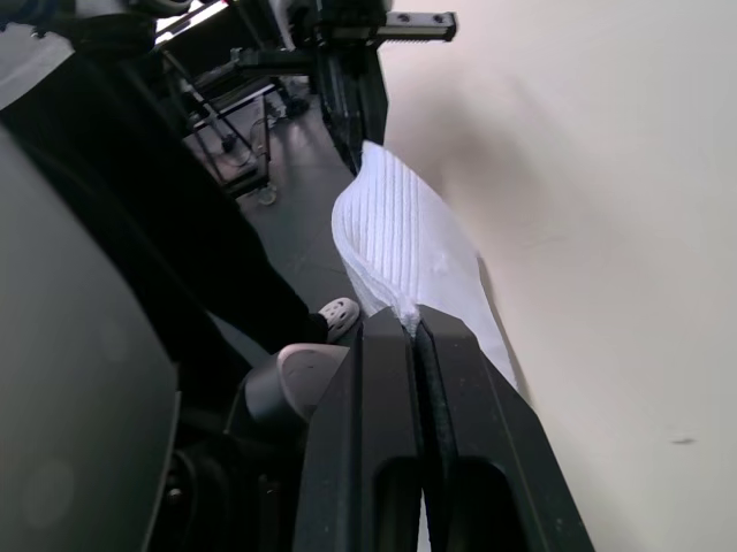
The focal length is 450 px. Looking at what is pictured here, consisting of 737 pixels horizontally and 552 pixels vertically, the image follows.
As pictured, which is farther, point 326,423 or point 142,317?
point 142,317

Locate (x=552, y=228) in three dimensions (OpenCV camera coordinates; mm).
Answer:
(89, -23, 216)

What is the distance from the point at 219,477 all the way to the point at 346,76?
0.240m

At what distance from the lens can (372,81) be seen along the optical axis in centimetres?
23.3

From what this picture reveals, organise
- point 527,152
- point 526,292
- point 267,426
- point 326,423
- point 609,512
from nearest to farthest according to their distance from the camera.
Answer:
point 326,423 < point 609,512 < point 526,292 < point 527,152 < point 267,426

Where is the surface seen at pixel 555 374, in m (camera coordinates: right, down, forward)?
(0.073, 0.039, 0.173)

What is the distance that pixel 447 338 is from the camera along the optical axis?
0.075m

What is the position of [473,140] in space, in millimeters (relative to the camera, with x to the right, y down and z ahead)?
(66, -84, 281)

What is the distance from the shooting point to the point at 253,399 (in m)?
0.367

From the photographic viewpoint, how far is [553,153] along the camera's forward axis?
9.72 inches

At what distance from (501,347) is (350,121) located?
0.131 meters

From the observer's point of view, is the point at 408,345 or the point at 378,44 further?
the point at 378,44

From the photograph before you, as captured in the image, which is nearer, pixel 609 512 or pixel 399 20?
pixel 609 512

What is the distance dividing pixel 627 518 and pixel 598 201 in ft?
0.455

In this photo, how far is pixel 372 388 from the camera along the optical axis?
66 mm

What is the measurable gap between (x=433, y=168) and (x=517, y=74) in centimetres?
10.4

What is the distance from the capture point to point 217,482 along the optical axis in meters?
0.262

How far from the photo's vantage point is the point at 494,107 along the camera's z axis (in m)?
0.297

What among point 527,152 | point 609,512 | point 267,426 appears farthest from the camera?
point 267,426

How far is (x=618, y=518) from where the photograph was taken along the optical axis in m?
0.137

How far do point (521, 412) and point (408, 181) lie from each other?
0.094 m

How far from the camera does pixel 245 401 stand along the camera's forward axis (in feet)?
1.213

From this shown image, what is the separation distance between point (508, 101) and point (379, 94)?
0.107 meters
